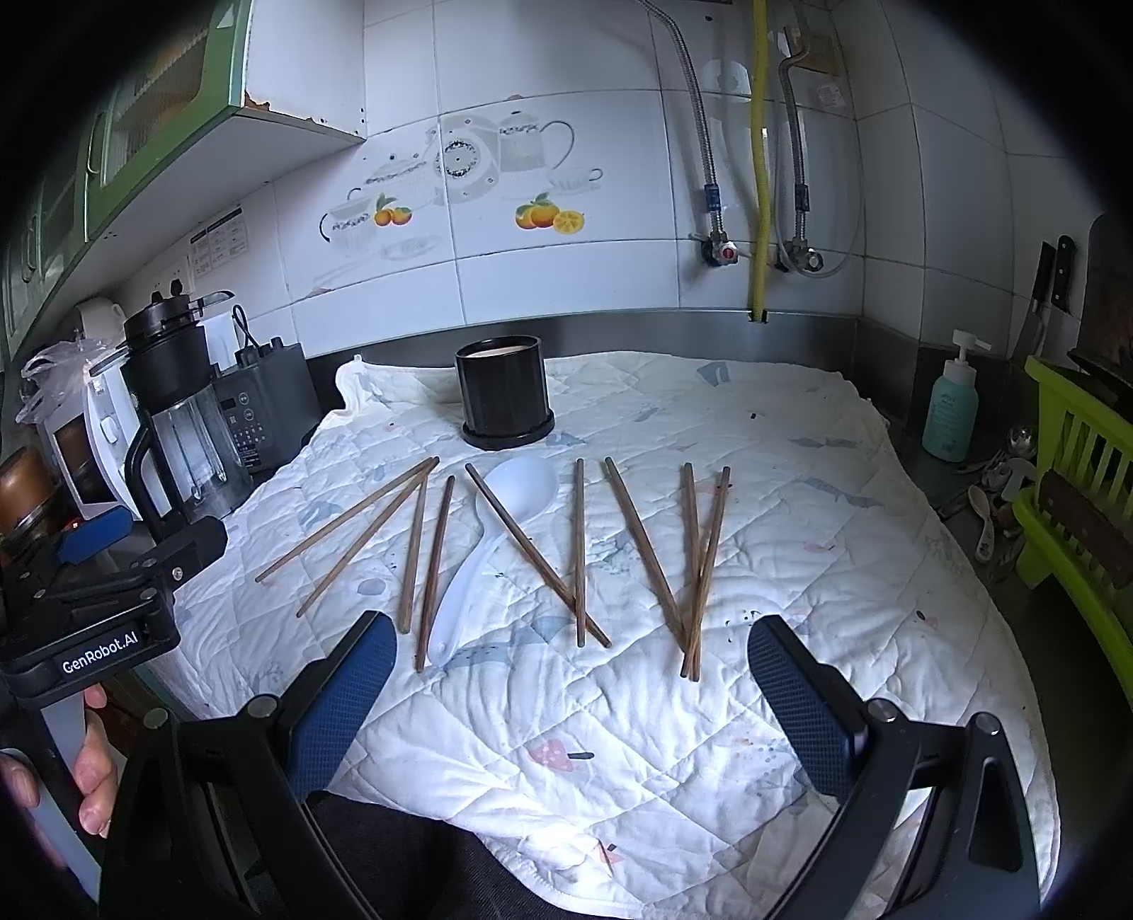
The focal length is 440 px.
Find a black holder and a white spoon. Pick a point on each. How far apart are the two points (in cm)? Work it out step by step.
Black holder: pixel (501, 371), depth ≈ 45.6 cm
White spoon: pixel (525, 483), depth ≈ 40.2 cm
Difference across the image ≈ 12.6 cm
Depth difference = 45.6 − 40.2 = 5.4 cm
Straight-line distance = √(difference across the image² + depth difference²) = √(12.6² + 5.4²) = 13.7 cm
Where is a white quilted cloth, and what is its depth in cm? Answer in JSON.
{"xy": [694, 812], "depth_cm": 19.4}
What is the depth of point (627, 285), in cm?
60.1
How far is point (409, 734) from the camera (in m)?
0.21
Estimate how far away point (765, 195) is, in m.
0.47
